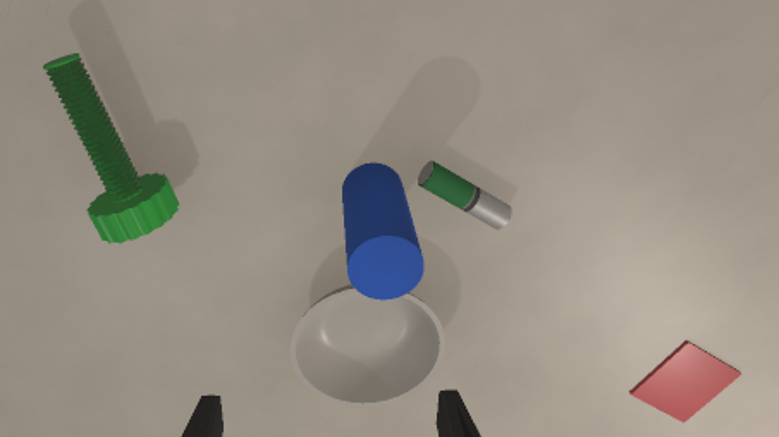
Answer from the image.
Query: Straight-line distance, gripper fingertips to the tile? Answer in a sentence.
Result: I estimate 32.9 cm.
Query: Along the gripper's forward direction, how far do the fingertips have left to the bolt? Tell me briefly.
Result: Approximately 14.3 cm.
Query: distance left right from fingers to the cylinder? Tell me briefly.
Result: Close to 2.0 cm to the right.
Query: distance camera the cylinder
Answer in a sentence.
Result: That's 23.4 cm.
Query: How much space is there between your fingertips and the bowl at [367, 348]? Answer in a sentence.
Result: That's about 21.5 cm.
Query: Do we move right or left to line up with the bolt? Tell me briefly.
Result: Easy: left.
